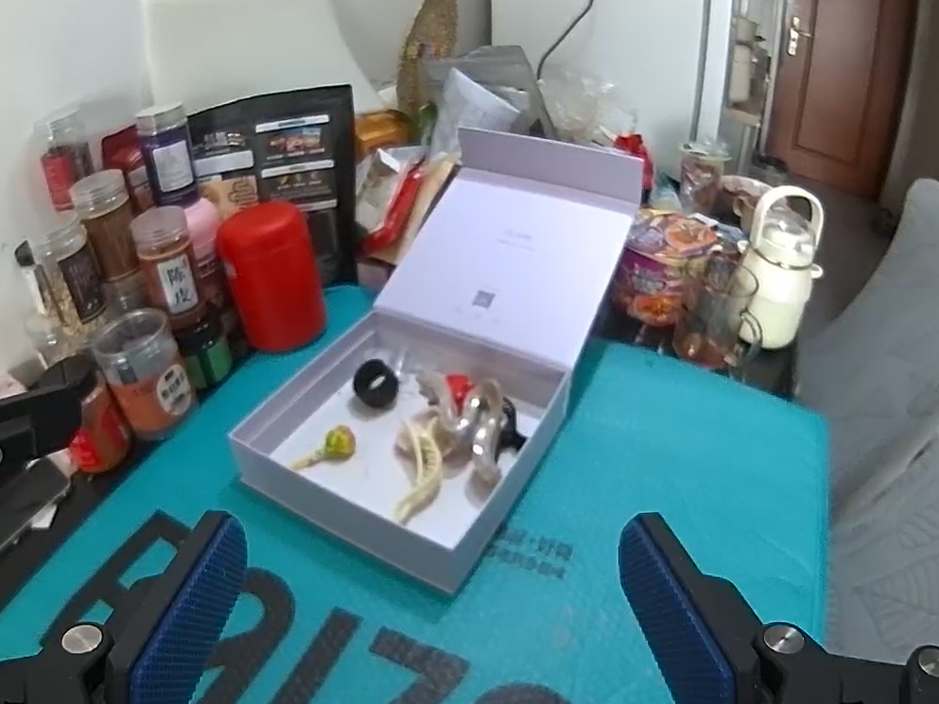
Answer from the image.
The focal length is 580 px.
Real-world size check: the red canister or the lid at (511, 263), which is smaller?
The red canister
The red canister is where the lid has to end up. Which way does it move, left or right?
Left
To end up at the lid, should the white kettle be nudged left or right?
Left
